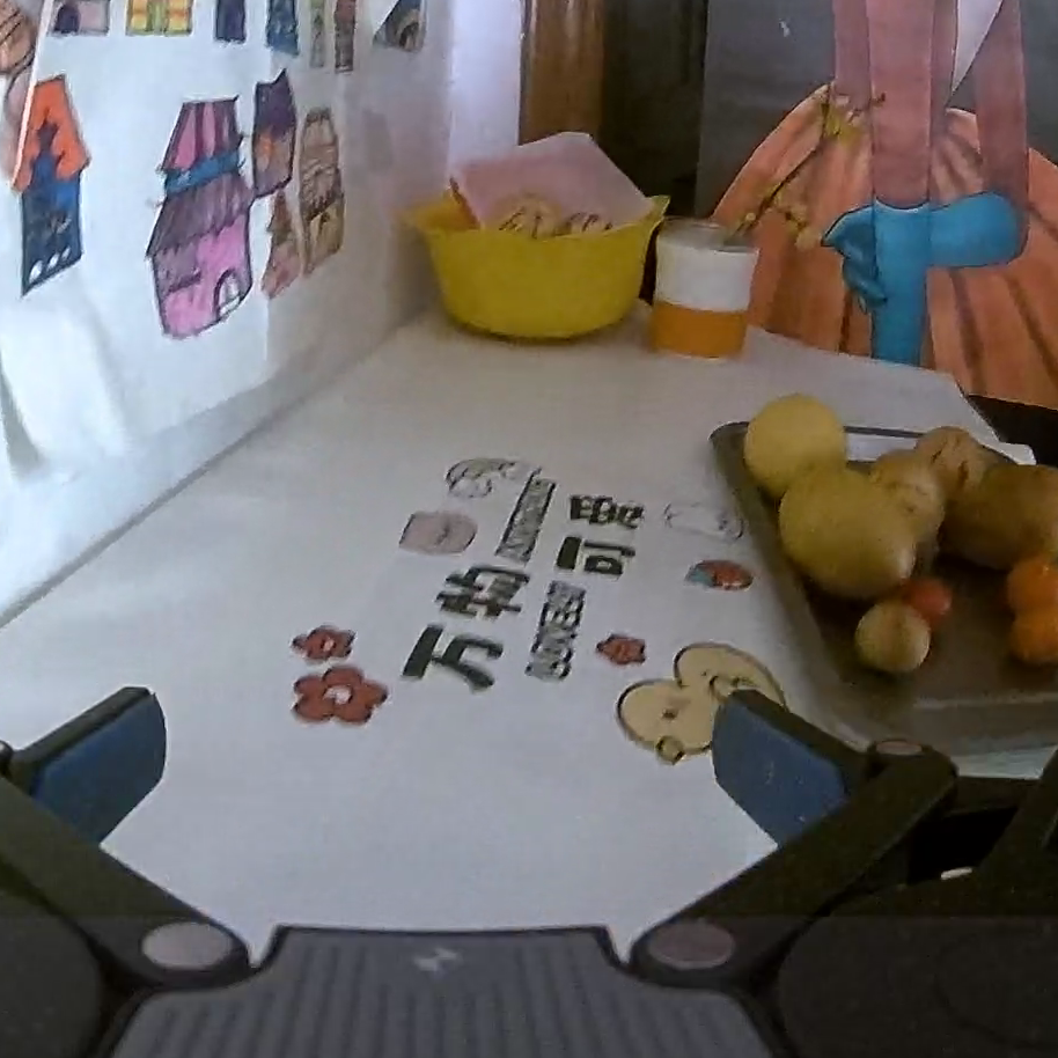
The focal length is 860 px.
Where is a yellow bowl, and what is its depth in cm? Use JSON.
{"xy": [505, 283], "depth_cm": 62.5}
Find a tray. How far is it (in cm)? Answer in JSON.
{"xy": [975, 700], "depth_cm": 27.3}
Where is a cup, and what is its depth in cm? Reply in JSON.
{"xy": [705, 272], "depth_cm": 61.5}
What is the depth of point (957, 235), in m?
0.845
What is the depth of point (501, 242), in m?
0.602
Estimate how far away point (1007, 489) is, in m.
0.342
